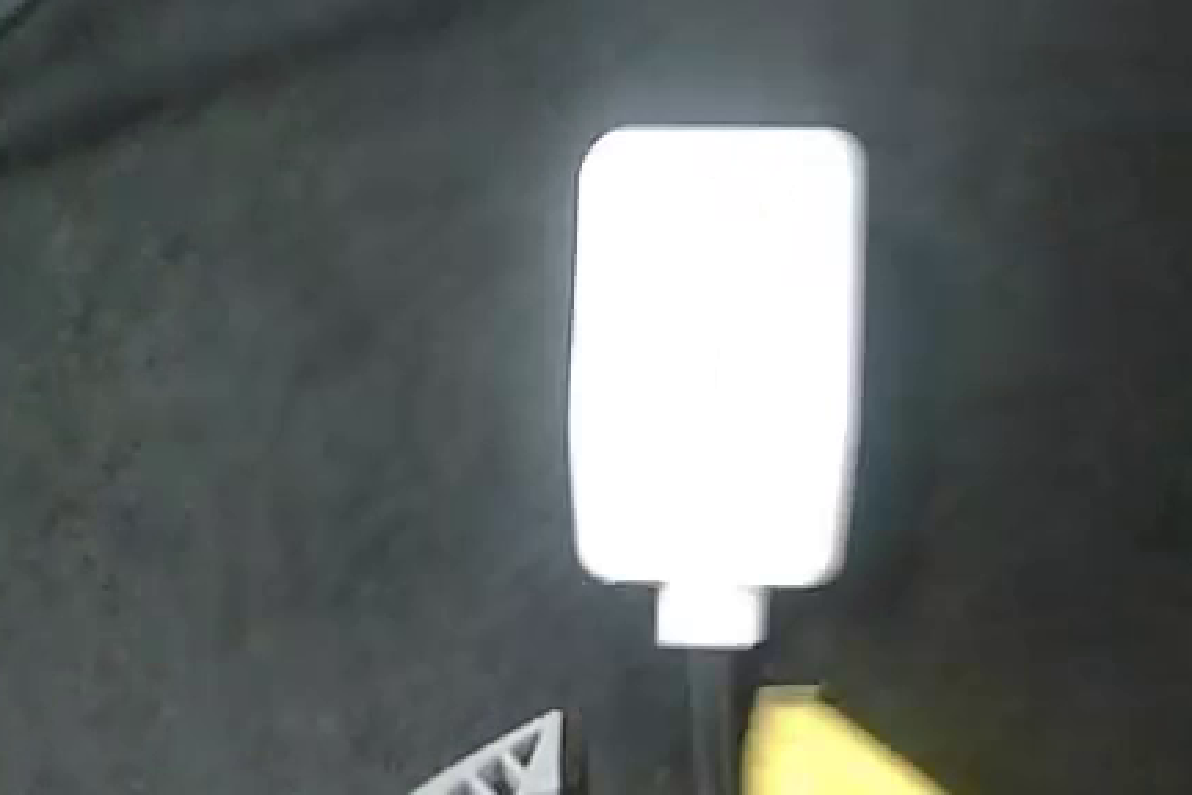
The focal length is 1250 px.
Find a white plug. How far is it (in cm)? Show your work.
Pixel: (721, 236)
Edge pixels: (706, 647), (723, 128)
Size in pixels = √((723 - 706)² + (647 - 128)²) = 519 px
Physical size ≈ 5.7 cm
Distance from the camera = focal length × physical size / size in pixels = 1250 × 5.7 / 519 = 13.7 cm
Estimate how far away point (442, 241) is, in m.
0.16
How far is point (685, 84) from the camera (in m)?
0.16
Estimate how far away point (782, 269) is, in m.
0.14
